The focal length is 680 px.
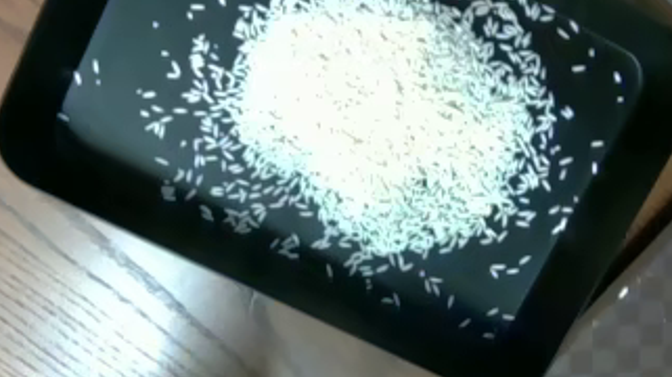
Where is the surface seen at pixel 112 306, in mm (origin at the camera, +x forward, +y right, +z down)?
(351, -114, 60)

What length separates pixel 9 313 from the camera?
1.152 feet

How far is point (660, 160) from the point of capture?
305 millimetres

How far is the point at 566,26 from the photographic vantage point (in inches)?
12.79

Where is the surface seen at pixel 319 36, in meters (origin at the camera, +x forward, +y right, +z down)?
(0.325, -0.008, -0.073)

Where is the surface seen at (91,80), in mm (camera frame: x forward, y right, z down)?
(330, -117, -52)

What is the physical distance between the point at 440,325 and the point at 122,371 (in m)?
0.167

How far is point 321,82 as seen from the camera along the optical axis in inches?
12.95

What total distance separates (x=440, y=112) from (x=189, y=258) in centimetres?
14.0

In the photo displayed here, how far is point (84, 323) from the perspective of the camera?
0.353 m

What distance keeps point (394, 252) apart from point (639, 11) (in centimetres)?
16.1

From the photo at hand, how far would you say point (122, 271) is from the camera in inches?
13.70

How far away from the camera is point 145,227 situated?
0.333m

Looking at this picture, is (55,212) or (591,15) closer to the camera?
(591,15)

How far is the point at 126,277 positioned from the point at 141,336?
3.2cm

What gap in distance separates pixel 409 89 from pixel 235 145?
0.089 meters

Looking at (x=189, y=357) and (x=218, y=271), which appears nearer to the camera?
(x=218, y=271)

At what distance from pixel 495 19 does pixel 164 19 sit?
15.8 cm

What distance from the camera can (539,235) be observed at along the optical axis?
0.343 metres

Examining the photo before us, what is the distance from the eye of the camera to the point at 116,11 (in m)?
0.325

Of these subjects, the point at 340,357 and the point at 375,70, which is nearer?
the point at 375,70
